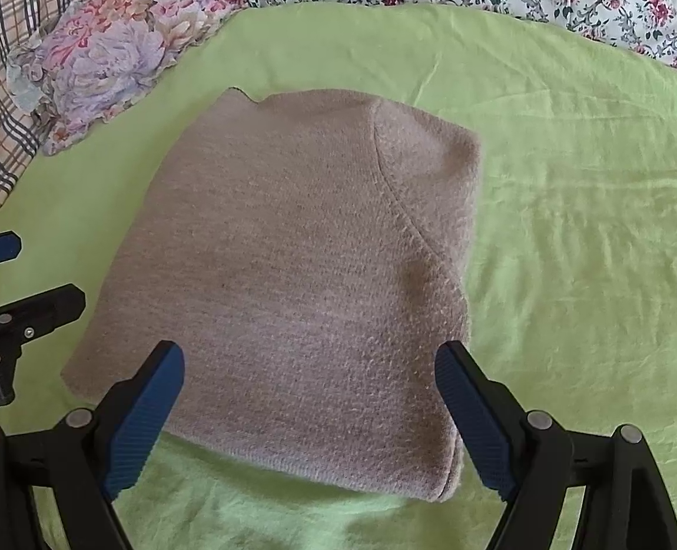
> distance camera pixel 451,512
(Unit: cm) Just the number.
14.9
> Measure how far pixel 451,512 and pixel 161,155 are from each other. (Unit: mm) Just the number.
407
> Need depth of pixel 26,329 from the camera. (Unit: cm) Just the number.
11.2
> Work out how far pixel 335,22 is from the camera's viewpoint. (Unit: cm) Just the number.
42.2
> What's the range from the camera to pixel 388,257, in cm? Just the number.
19.1
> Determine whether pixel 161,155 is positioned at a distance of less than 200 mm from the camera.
nope
